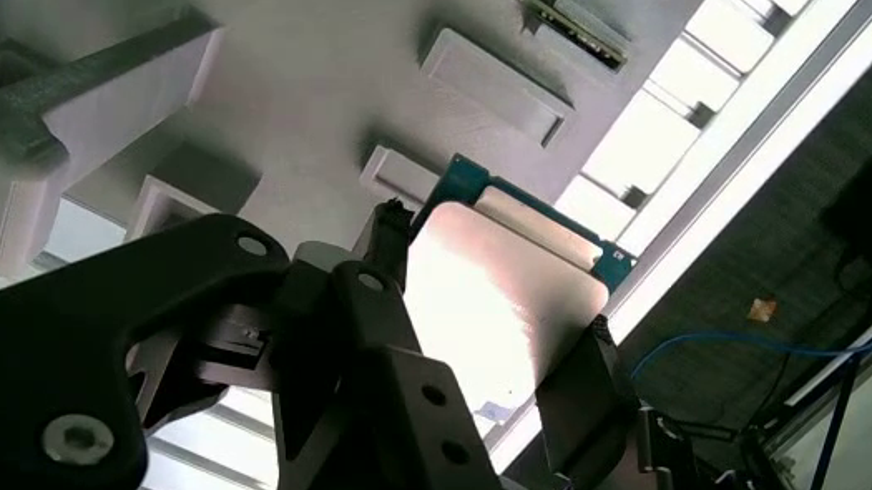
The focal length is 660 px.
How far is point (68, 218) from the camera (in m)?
0.281
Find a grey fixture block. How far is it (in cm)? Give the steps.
Location: (459, 65)
Edge pixels: (432, 48), (558, 127)
Span in the image = √((558 - 432)² + (127 - 48)²) = 149 px
Actual span ≈ 5.4 cm
Distance = focal length · actual span / span in the image = 660 · 5.4 / 149 = 23.9 cm
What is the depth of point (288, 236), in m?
0.278
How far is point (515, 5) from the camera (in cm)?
22.8
